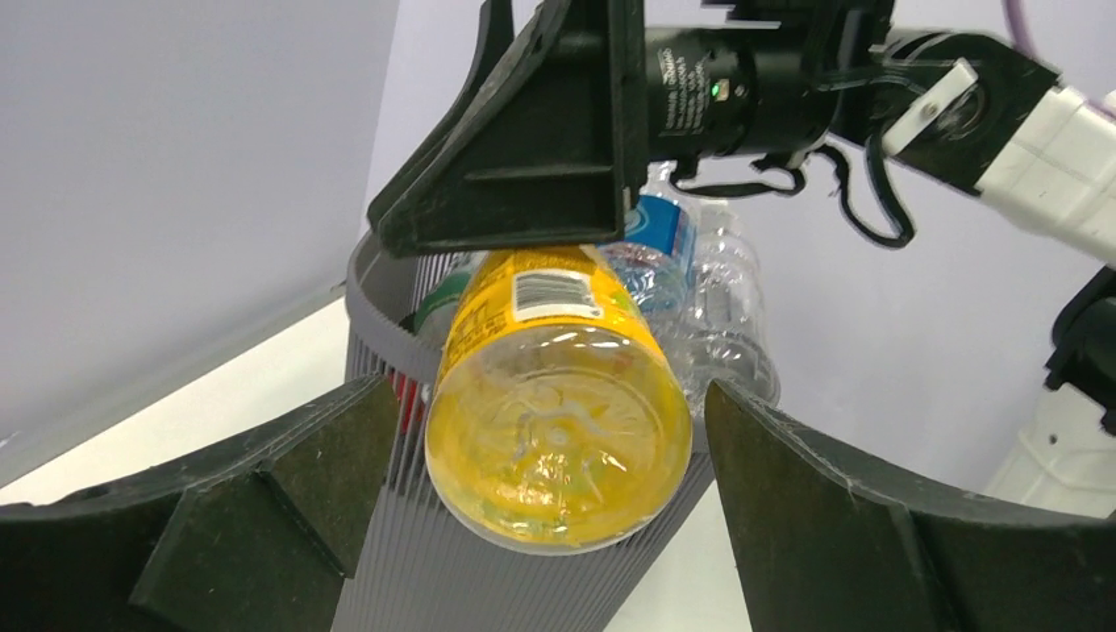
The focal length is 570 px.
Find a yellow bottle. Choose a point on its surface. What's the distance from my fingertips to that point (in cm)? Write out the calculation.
Where the fingertips would meet: at (547, 386), depth ≈ 14.9 cm
Yellow bottle: at (559, 433), depth ≈ 13.8 cm
Forward = object depth - fingertip depth = 13.8 - 14.9 = -1.1 cm
Right of the fingertips ≈ 0.3 cm
Down from the fingertips ≈ 1.0 cm
Total distance = sqrt(forward^2 + right^2 + down^2) = sqrt((-1.1)^2 + 0.3^2 + 1.0^2) = 1.5 cm
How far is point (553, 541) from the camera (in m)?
0.140
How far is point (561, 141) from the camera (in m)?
0.191
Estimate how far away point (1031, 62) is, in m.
0.243
